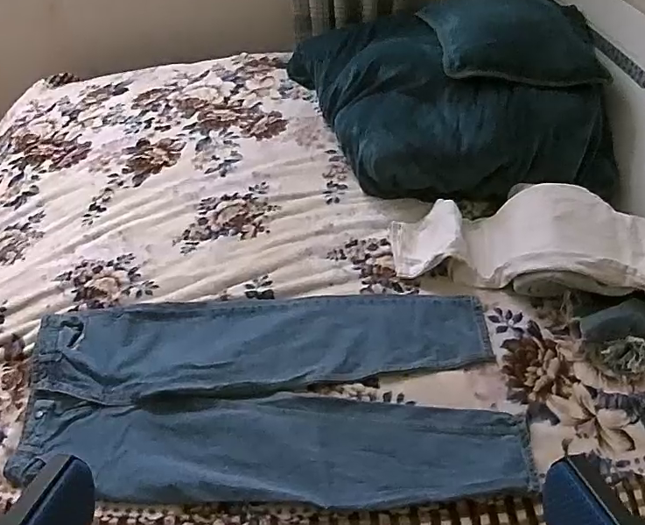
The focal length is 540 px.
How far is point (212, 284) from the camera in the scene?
105.6cm

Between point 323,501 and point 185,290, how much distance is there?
0.51m

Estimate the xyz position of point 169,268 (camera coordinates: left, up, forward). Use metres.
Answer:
(0.320, -0.010, 1.103)

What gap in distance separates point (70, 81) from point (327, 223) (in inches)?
55.12

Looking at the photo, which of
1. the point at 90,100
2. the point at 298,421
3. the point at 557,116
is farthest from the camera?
the point at 90,100

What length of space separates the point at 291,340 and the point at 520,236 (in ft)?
1.62

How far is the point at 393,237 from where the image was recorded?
115.3 cm

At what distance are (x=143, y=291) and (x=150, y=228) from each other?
0.686ft

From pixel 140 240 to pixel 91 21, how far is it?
135.2cm

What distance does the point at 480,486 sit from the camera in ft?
2.39

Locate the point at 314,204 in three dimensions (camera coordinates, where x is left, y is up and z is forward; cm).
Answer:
(1.8, 13.3, 124.2)

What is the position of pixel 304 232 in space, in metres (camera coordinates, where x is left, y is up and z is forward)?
(0.038, 0.065, 1.175)

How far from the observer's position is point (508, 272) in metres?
1.01

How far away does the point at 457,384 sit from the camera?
884mm

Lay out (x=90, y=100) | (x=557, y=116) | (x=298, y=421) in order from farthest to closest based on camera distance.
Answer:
1. (x=90, y=100)
2. (x=557, y=116)
3. (x=298, y=421)

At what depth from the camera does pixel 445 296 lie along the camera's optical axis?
102.0 cm

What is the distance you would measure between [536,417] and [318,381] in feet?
1.22

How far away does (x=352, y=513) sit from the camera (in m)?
0.72

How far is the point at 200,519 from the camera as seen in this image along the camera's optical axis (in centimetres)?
72.1

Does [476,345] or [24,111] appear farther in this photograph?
[24,111]

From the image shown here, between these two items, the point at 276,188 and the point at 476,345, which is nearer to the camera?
the point at 476,345

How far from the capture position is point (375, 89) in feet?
4.19

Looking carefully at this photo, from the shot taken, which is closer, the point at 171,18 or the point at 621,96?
the point at 621,96
